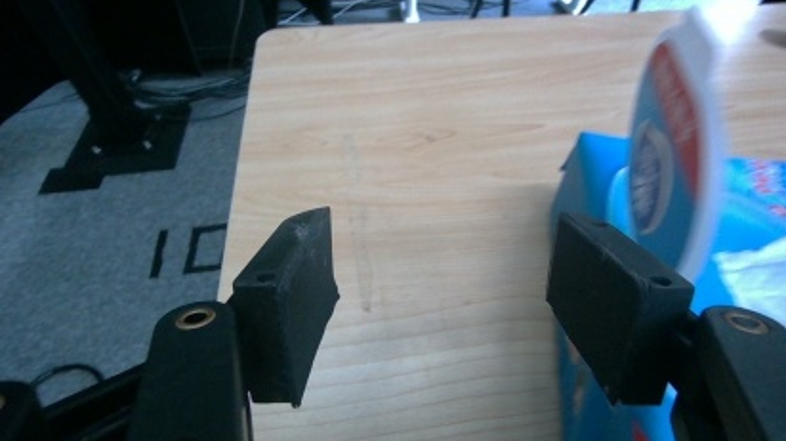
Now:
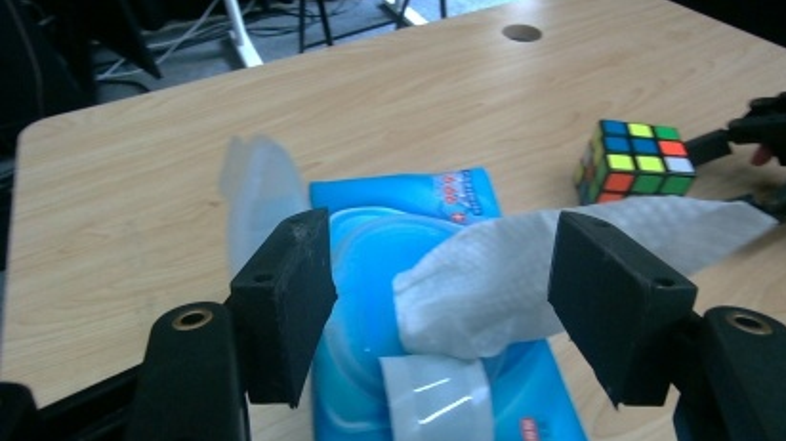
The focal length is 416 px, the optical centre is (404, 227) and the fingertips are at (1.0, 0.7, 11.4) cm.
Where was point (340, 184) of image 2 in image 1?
[611, 141]
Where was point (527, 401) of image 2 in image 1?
out of view
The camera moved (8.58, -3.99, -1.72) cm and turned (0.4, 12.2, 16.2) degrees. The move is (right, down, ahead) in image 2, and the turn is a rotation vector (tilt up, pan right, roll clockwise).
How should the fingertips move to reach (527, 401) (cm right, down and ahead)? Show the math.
In image 1: out of view, so can't triangulate
Depth by eye ≈ 16.6 cm
Right of the camera = (x − centre x) × depth / focal length = (527 − 404) × 16.6 / 416 = 4.9 cm
Down from the camera = (y − centre y) × depth / focal length = (401 − 227) × 16.6 / 416 = 6.9 cm
From the fingertips = (right, down, depth) − fingertips = (4.9, 6.9, 16.6) − (1.0, 0.7, 11.4) = (3.9, 6.2, 5.2) cm
Between the fingers? no
